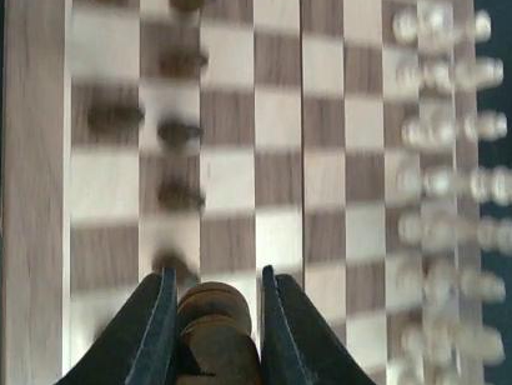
### Determine the axial distance between the fingertips and the board seen at (300, 108).
167 mm

### The dark brown pawn seen at (181, 64) — how far ahead of the fingertips along the approach axis?
145 mm

### Tell me how to nudge the arm so it's aiming right at the dark brown pawn seen at (181, 64).
19 mm left; 1 mm up

### Where's the board seen at (300, 108) relative to the claw, left or right?
right

